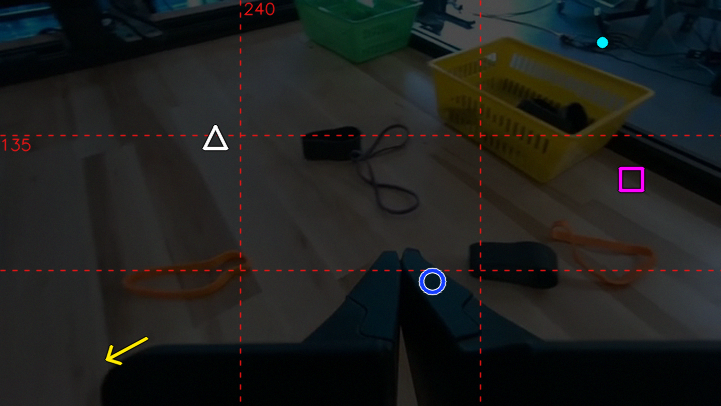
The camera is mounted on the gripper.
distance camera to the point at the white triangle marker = 0.358 m
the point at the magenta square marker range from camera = 0.301 m
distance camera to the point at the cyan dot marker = 2.536 m
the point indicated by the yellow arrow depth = 0.202 m
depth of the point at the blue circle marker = 0.081 m
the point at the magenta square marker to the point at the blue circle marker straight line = 0.302 m
